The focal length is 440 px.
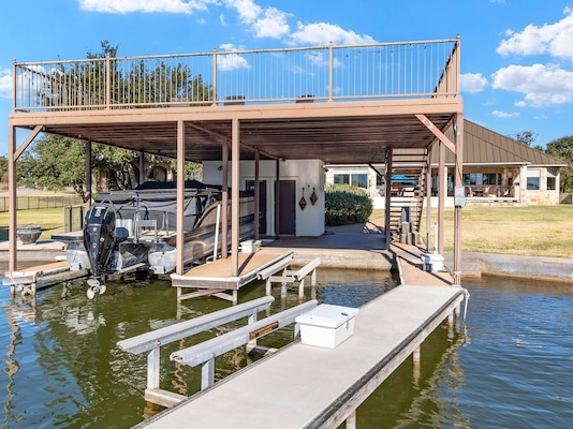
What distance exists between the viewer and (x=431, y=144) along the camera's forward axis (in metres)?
12.4

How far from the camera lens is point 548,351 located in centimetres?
634

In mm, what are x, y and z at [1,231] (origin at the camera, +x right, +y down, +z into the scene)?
(-11925, 682, 18931)

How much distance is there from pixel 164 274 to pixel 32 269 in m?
2.69

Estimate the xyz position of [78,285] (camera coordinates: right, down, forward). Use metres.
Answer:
(-4.97, 1.70, 10.81)

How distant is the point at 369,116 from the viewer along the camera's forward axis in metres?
8.19

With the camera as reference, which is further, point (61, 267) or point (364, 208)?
point (364, 208)

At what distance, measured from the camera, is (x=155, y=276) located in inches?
462

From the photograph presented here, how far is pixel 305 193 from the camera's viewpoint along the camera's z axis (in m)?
16.9

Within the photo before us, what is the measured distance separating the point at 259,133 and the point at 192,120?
229 cm

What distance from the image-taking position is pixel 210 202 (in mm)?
11309

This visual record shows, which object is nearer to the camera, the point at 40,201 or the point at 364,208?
the point at 364,208

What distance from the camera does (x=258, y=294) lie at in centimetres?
1013

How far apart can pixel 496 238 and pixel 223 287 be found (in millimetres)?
11053

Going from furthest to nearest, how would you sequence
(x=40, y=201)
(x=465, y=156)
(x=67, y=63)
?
1. (x=40, y=201)
2. (x=465, y=156)
3. (x=67, y=63)

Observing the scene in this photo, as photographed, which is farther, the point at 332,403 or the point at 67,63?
the point at 67,63

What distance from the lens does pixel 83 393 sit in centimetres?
509

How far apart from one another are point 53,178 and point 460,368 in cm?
2526

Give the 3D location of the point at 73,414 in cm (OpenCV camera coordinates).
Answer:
(-215, 202, 460)

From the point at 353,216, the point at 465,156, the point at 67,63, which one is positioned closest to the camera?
the point at 67,63

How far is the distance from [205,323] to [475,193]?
30.0 metres

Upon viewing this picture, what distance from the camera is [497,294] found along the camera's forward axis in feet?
31.8

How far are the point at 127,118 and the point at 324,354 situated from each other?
651cm
